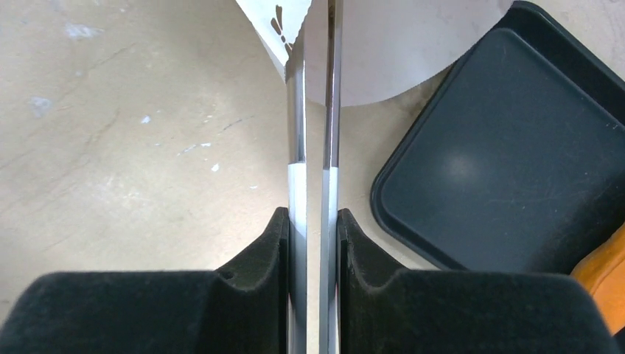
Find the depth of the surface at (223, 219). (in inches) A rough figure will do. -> The depth is 11 inches.
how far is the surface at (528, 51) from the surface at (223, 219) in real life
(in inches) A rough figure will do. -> About 13 inches apart.
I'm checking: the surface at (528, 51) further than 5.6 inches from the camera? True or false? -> true
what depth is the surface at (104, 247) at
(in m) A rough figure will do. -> Close to 0.28 metres.
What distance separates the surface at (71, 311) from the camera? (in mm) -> About 32 millimetres from the camera.
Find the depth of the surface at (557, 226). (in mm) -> Roughly 325 millimetres.
